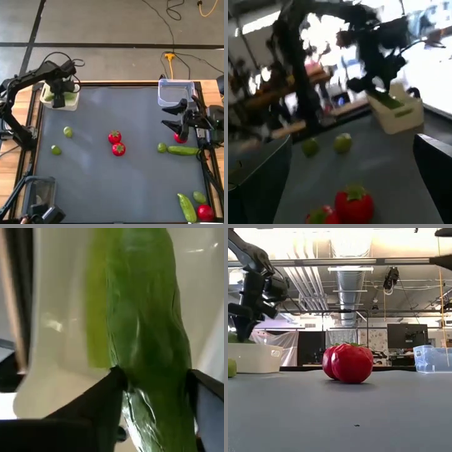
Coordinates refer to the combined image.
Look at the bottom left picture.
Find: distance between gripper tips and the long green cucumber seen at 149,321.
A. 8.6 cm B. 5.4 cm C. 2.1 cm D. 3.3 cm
D
